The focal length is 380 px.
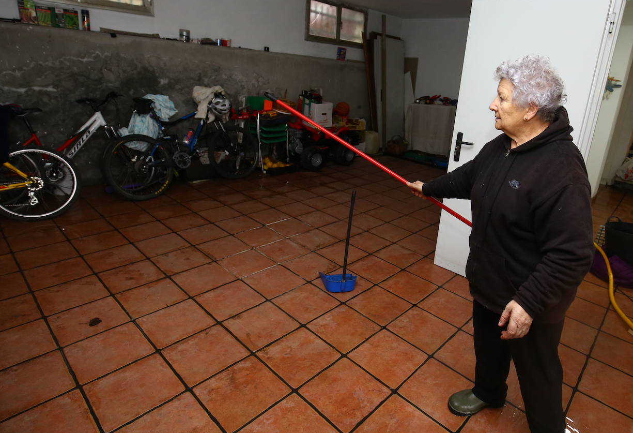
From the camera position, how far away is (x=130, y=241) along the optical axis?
3.26 metres

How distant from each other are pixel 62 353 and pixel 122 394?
0.50 m

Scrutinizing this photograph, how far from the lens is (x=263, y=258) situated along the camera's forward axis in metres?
3.13

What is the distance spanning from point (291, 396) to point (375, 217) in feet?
8.55

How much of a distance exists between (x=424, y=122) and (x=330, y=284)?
5.14m

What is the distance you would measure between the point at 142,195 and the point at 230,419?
10.2 ft

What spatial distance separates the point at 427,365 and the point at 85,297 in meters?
2.17

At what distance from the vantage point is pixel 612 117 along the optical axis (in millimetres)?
4621

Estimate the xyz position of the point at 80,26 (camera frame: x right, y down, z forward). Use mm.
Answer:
(-2423, -1951, 3913)

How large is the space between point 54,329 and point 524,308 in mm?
2403

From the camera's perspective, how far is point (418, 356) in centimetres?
217

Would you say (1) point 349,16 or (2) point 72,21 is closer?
(2) point 72,21

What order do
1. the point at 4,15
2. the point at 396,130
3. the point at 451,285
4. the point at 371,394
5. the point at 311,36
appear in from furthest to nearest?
the point at 396,130 → the point at 311,36 → the point at 4,15 → the point at 451,285 → the point at 371,394

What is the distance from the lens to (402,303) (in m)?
2.65

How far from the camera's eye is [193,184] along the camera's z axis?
189 inches

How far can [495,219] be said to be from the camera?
134cm

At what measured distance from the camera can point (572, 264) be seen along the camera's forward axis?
3.79 ft

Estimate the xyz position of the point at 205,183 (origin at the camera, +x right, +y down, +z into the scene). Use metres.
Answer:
(-1.42, -0.42, 4.87)

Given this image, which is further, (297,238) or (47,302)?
(297,238)

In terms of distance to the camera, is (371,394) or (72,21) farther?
(72,21)

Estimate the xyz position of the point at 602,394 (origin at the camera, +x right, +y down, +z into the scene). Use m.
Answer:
(1.48, 0.92, 1.97)

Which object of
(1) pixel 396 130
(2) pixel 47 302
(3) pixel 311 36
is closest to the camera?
(2) pixel 47 302

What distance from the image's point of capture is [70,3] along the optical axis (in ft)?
12.6
